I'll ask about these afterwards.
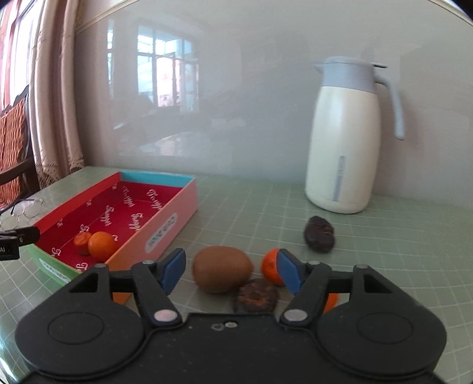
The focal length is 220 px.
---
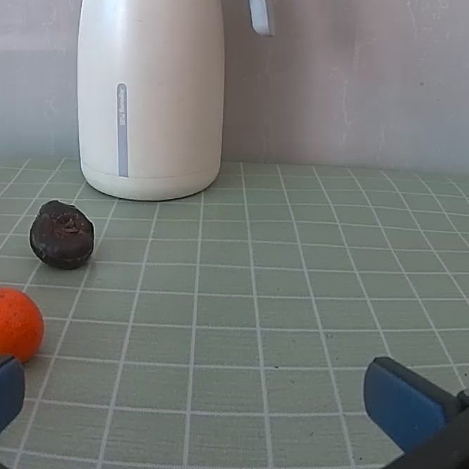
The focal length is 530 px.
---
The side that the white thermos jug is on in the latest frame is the left.
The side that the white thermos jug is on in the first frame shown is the right.
